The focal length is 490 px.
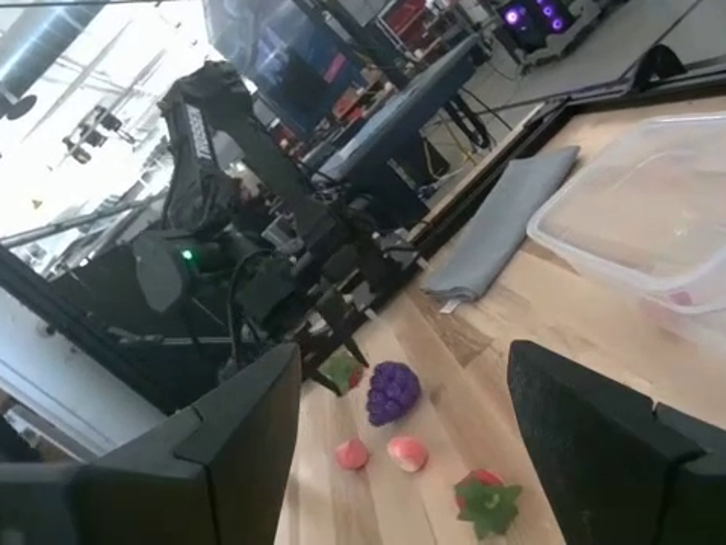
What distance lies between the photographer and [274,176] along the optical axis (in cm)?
66.8

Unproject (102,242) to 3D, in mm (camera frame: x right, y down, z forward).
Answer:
(-2258, -254, 4222)

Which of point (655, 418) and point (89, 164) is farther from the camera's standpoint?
point (89, 164)

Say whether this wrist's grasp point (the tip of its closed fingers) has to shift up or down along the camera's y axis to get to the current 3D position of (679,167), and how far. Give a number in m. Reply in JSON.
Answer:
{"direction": "up", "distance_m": 0.114}

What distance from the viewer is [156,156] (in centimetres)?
431.8

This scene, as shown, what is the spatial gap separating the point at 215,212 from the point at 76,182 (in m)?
4.326

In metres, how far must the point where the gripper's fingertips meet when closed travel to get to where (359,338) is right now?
0.620

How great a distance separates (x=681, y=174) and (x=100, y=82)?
4654 millimetres

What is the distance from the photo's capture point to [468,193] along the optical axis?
777mm

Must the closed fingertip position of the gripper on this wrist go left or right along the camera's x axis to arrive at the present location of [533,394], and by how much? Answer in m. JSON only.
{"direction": "right", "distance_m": 0.022}

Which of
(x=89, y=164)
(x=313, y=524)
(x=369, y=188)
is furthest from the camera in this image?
(x=89, y=164)

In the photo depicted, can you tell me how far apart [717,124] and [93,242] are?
4.658 metres

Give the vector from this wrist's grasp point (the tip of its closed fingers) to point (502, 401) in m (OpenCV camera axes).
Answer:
(0.102, 0.085, 0.286)

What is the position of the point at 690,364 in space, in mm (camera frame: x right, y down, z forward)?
(197, 55, 295)

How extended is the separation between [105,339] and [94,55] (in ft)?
13.925

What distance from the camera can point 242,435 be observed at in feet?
0.226

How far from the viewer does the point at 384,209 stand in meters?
1.157

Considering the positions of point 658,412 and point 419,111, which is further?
point 419,111

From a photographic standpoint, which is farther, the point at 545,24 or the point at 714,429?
the point at 545,24

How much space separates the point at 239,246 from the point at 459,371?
0.250m

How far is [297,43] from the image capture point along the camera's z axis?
107.0 centimetres

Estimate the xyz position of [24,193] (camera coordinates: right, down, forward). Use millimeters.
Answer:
(-2681, -629, 3852)

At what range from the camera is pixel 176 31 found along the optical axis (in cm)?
413.3

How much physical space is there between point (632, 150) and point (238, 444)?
1.287 ft

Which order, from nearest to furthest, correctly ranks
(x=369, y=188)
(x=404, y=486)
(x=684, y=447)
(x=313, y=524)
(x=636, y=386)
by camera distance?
(x=684, y=447) → (x=636, y=386) → (x=404, y=486) → (x=313, y=524) → (x=369, y=188)

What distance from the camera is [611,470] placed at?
6.9cm

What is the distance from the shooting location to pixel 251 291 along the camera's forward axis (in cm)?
45.9
